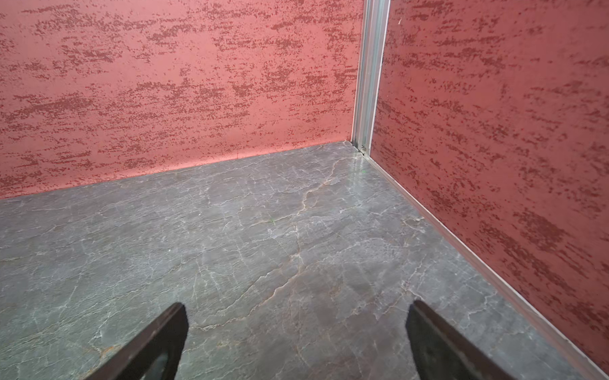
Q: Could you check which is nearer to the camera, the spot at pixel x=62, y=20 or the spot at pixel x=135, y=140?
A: spot at pixel x=62, y=20
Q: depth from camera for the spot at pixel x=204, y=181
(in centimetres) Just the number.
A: 38.4
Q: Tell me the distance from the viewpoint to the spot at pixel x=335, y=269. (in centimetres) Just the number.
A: 24.7
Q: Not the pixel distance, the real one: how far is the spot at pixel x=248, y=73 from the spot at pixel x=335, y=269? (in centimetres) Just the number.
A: 34.0
